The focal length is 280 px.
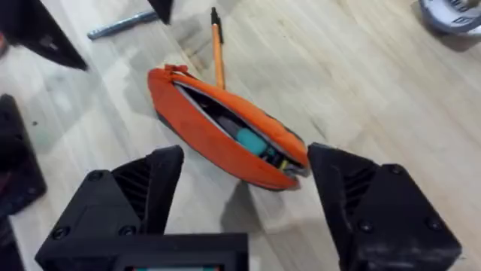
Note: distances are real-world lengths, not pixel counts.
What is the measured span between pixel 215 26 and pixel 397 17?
261 mm

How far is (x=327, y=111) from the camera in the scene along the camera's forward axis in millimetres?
367

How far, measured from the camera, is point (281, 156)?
13.52 inches

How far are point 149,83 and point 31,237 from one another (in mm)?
292

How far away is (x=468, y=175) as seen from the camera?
1.045 ft

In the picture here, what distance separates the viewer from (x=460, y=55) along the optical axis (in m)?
0.352

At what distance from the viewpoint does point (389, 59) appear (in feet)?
1.210

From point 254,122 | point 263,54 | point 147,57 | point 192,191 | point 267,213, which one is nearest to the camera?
point 254,122

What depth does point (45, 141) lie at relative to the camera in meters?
0.440

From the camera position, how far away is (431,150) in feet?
1.089

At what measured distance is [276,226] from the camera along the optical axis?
1.127 feet

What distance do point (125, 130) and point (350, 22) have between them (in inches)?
14.42

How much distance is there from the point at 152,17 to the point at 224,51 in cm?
14.5

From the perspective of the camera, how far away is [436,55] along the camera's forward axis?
0.358m

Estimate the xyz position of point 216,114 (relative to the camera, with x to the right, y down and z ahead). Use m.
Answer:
(-0.035, -0.022, 0.359)

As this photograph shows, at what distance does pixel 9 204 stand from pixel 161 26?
357mm

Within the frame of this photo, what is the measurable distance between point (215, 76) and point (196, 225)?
0.696ft

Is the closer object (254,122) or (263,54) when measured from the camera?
(254,122)

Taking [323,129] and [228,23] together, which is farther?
[228,23]

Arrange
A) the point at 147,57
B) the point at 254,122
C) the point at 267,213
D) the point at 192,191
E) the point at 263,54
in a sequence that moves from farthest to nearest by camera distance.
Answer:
the point at 147,57, the point at 263,54, the point at 192,191, the point at 267,213, the point at 254,122

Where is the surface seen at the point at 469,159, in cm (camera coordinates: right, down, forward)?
(26.6, 3.3, 32.2)

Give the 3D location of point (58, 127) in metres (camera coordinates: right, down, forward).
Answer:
(-0.299, -0.006, 0.442)

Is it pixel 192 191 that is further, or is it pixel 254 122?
pixel 192 191
